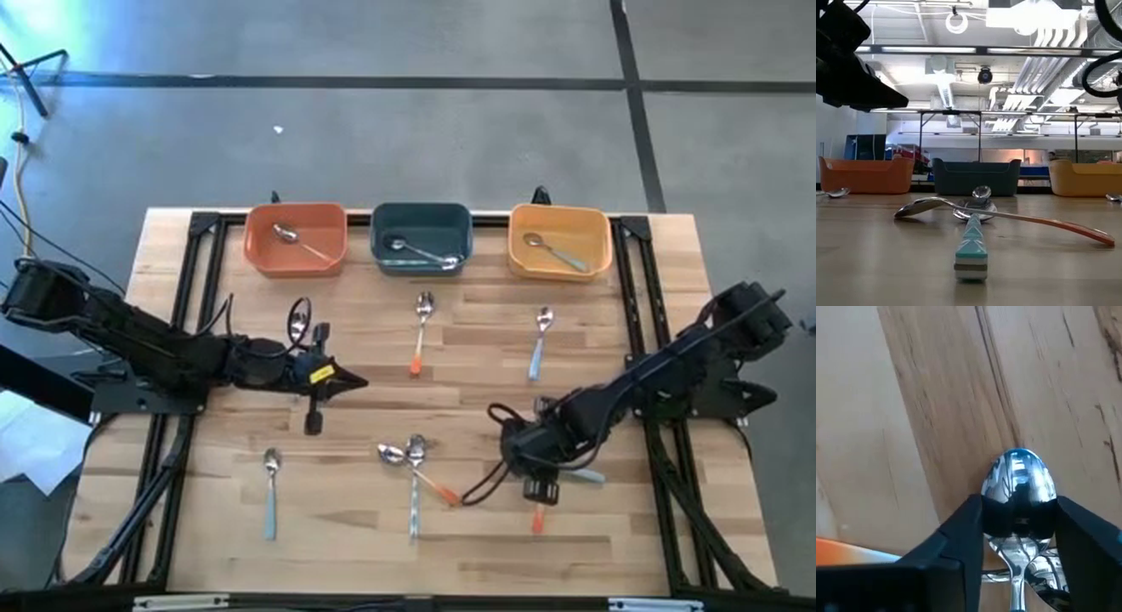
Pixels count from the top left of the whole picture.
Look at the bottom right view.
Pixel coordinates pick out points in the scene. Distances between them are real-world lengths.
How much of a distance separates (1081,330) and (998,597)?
4.20 inches

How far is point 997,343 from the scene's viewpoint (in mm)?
92

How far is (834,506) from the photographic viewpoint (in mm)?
123

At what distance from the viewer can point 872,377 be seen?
0.10 m

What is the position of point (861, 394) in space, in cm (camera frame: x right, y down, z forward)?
(-4.0, -2.4, 10.8)

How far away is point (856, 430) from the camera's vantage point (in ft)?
0.37

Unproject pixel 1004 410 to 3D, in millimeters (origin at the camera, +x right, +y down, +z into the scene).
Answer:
(13, -17, 96)

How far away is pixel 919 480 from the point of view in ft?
0.36

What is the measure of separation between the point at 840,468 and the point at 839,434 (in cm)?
1.4

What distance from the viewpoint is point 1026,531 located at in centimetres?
9.6

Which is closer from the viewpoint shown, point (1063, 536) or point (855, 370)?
point (1063, 536)

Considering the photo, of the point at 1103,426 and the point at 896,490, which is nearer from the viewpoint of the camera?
the point at 1103,426

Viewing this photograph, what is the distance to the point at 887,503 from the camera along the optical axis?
0.12 metres

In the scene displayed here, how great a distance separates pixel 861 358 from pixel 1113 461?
9.8 cm

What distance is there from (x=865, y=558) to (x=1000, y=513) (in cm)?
6.6

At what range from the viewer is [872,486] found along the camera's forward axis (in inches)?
4.57

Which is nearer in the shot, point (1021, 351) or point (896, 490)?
point (1021, 351)
